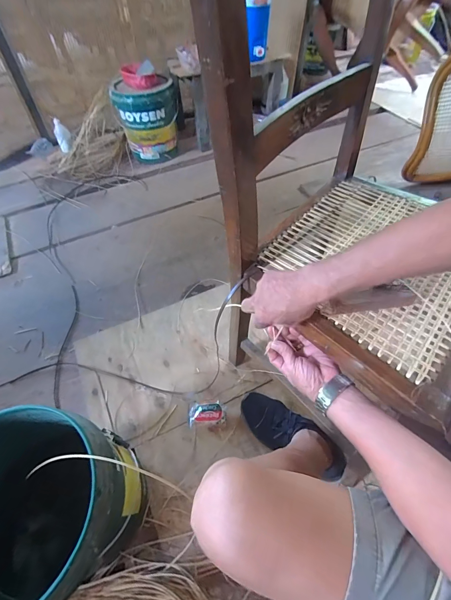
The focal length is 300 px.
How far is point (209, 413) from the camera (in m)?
0.80
